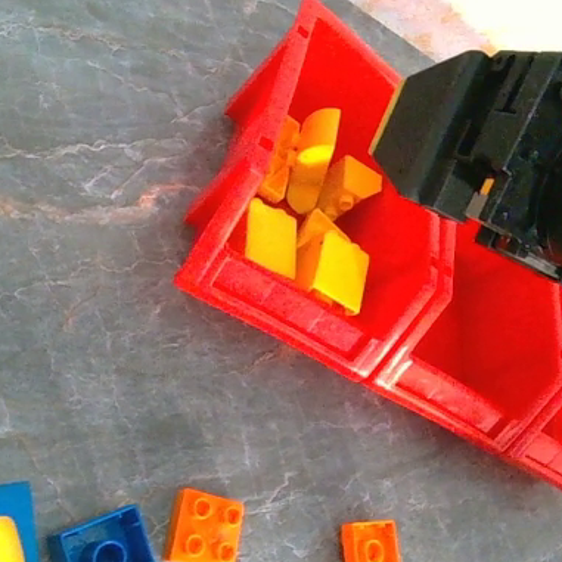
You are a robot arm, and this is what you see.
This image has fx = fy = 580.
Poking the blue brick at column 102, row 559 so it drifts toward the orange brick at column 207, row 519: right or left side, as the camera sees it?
left
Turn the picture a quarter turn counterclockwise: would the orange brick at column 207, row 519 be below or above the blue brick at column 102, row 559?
above
